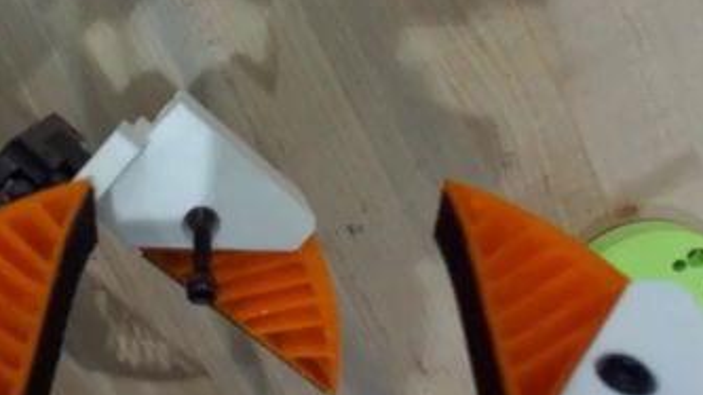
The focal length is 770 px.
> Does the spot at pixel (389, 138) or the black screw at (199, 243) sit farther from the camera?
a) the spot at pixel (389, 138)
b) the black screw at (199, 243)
a
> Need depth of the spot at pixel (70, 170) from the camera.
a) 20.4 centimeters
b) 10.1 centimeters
a
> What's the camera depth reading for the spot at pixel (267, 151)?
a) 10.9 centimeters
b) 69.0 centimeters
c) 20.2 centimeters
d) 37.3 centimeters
d
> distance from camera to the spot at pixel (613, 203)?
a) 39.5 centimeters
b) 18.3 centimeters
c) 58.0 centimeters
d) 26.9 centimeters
a
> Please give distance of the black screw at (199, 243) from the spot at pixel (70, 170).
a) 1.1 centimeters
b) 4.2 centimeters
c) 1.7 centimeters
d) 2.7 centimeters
b
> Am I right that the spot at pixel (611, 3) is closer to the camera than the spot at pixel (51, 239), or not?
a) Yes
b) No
b
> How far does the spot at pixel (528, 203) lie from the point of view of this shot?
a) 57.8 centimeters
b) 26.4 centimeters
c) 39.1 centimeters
c
